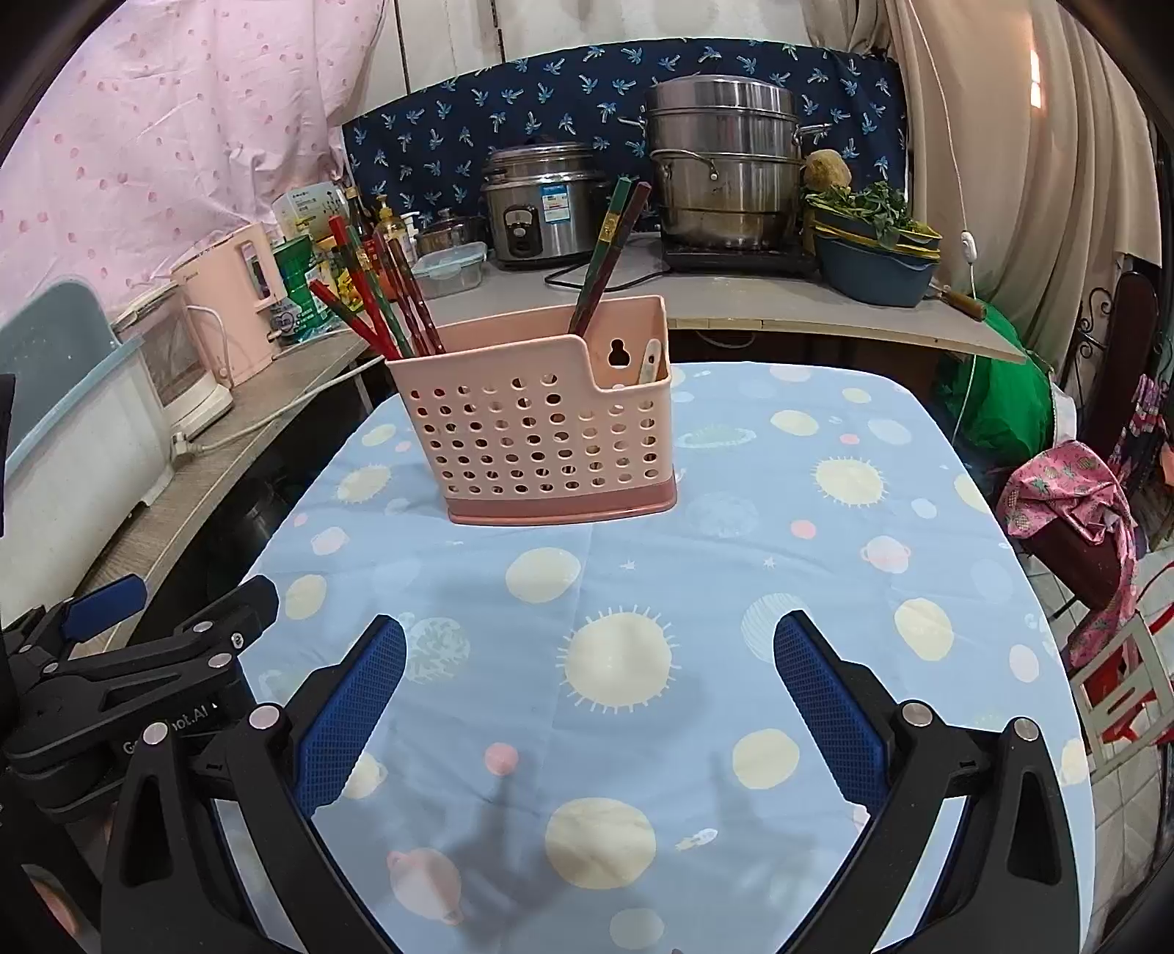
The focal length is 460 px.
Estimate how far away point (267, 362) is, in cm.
60.3
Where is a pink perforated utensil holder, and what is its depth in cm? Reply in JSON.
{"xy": [527, 432], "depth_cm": 29.8}
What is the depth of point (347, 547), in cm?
35.5
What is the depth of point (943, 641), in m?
0.213
